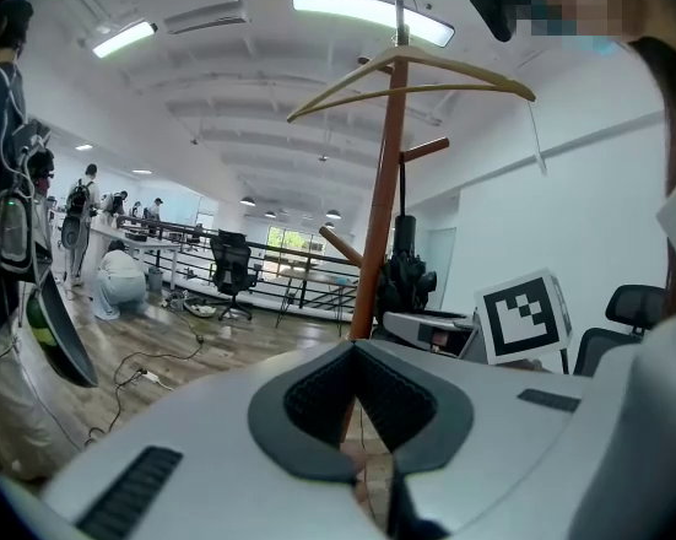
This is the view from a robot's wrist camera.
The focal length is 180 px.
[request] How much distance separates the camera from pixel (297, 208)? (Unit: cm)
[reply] 469.3 cm
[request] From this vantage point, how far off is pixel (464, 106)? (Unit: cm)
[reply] 150.3 cm
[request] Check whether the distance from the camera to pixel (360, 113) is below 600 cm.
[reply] yep
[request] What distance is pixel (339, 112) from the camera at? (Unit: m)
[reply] 2.433 m
